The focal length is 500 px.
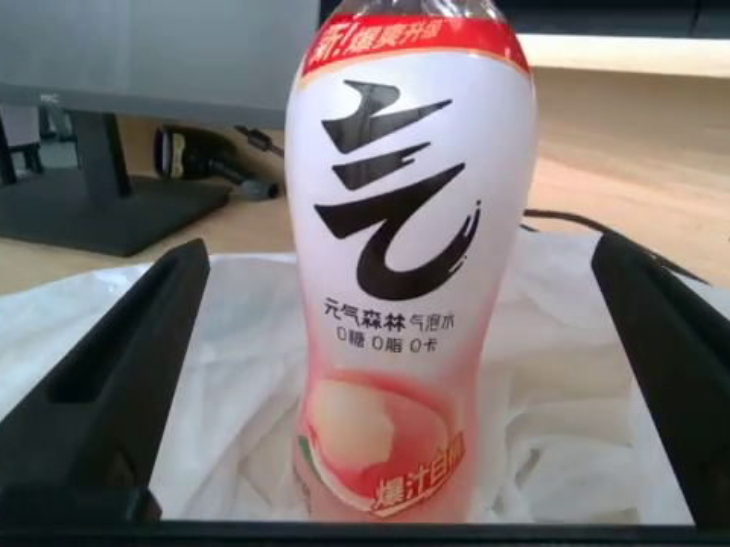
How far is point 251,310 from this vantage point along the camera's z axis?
7.83 inches

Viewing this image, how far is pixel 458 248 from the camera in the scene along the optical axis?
121 mm

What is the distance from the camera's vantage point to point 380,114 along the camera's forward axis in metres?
0.106

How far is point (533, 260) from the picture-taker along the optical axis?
0.684 ft

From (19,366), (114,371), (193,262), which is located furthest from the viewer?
(19,366)

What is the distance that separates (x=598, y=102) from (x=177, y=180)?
1.539 feet

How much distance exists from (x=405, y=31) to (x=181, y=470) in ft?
0.553

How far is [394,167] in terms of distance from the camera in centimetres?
10.9

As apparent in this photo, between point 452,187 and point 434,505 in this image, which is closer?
point 452,187

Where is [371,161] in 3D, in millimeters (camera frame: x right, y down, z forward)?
(2, -24, 109)

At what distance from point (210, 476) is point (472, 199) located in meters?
0.149

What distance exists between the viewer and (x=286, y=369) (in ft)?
0.699

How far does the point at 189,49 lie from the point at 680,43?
0.339 metres

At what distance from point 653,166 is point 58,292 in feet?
1.283

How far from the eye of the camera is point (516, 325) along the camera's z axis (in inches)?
8.12

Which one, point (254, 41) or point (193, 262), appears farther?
point (254, 41)

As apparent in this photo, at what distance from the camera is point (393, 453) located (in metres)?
0.143

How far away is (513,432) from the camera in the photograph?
0.195 m

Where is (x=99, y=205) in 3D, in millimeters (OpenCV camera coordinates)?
(-258, -66, 485)

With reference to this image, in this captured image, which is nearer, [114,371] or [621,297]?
[114,371]

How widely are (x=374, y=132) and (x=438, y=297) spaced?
44 mm

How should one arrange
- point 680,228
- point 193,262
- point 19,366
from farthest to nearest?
point 680,228 → point 19,366 → point 193,262

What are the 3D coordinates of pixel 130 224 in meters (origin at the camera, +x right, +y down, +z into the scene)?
(-0.211, -0.044, 0.447)
